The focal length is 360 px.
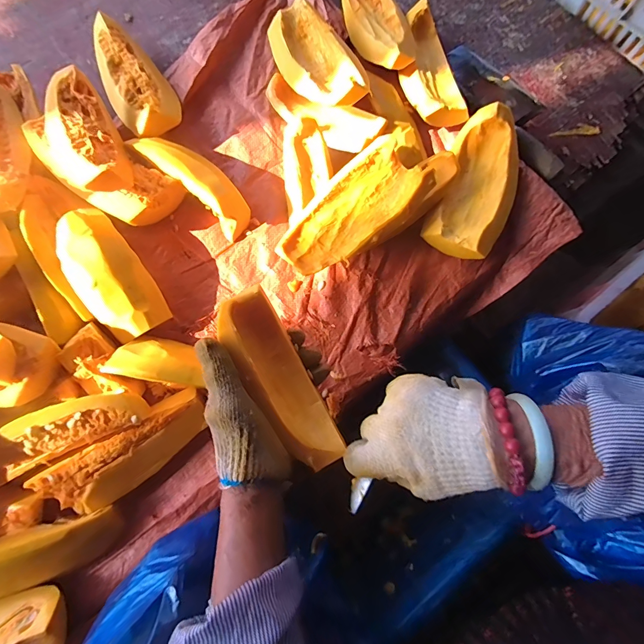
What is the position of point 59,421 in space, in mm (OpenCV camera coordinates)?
(-258, 97, 357)

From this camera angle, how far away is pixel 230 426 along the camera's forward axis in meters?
0.301

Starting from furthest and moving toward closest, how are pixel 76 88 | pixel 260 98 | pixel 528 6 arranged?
pixel 528 6
pixel 260 98
pixel 76 88

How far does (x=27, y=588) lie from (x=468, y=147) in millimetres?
706

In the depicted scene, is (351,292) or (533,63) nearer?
(351,292)

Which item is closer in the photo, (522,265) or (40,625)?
(40,625)

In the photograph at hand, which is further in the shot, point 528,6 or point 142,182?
point 528,6

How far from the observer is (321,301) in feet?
1.477

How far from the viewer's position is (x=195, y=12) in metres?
0.538

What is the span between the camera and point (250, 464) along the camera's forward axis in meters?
0.305

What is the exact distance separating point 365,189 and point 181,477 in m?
0.395

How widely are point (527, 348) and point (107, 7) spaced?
78.6 centimetres

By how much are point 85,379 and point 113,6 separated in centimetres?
56.9

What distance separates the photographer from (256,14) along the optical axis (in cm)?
51.7

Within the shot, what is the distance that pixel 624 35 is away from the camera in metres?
0.539

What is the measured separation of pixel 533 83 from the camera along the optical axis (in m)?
0.525

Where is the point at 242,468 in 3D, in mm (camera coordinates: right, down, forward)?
(-66, 121, 303)

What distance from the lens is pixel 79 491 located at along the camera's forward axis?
371 millimetres

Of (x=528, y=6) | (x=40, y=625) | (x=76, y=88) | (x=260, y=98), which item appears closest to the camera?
(x=40, y=625)

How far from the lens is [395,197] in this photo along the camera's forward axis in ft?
1.381

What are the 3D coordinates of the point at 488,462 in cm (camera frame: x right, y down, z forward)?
(12.2, 10.2, 26.7)

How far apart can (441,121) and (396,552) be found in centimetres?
58.4

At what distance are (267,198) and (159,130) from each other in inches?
5.96
